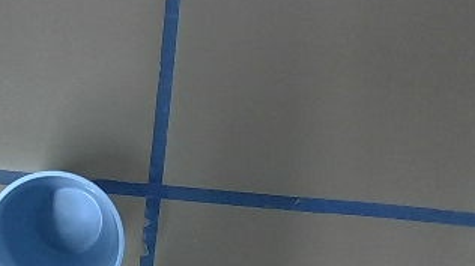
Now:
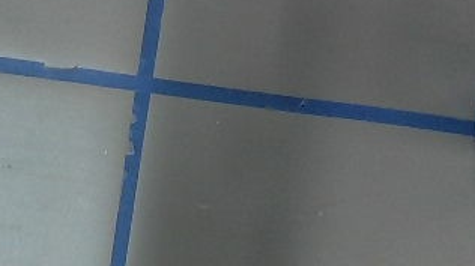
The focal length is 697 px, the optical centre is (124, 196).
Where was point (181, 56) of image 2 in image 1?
[186, 164]
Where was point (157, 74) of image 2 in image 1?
[165, 181]
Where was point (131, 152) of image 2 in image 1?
[145, 253]
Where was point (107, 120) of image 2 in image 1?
[122, 225]
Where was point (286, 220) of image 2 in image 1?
out of view
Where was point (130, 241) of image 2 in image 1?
out of view
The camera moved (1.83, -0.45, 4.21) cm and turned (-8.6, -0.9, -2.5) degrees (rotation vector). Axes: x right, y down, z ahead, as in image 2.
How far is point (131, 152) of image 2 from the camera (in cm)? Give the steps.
Same point in image 1: (145, 253)
Lens distortion: small
Without the rotation = (145, 253) rotated by (8.6, 0.9, 2.5) degrees = (156, 149)
Shift in x = 156 - 131 = 25 px
Pixels from centre = 156 - 124 = 32 px
Depth = (focal length · move right - pixels from centre · move ahead) / shift = (697 · 1.83 - 32 · 4.21) / 25 = (1275.51 - 134.72) / 25 = 1140.79 / 25 = 45.6 cm
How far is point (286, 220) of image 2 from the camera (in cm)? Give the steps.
Same point in image 1: out of view, so can't triangulate
Depth by eye ≈ 45.6 cm
